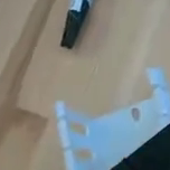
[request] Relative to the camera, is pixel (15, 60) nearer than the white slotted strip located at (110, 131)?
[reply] no
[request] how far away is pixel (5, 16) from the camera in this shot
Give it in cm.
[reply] 26.2 centimetres
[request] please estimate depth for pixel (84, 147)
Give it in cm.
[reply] 21.2 centimetres
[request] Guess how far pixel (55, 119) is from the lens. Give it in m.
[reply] 0.226 metres
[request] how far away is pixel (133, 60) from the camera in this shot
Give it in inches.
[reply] 8.6 inches
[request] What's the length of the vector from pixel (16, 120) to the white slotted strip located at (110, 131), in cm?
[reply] 5.8 centimetres
